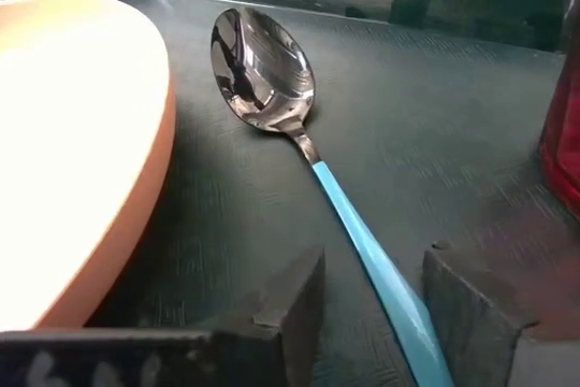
Q: Which direction, right or left, would a robot push the spoon at (x=261, y=68) to get it to the light blue handle at (x=402, y=304)?
A) left
B) right
A: B) right
Q: i'm wondering: would 41 millimetres forward leave the fingertips short of the spoon at (x=261, y=68)?
A) No
B) Yes
A: B) Yes
Q: to bring the spoon at (x=261, y=68) to the light blue handle at (x=402, y=304), closer to camera or farther from camera?
A) closer
B) farther
A: A) closer
Q: Taking the light blue handle at (x=402, y=304) as the starting point, is the spoon at (x=261, y=68) up or down in the frame?
A) down
B) up
A: B) up
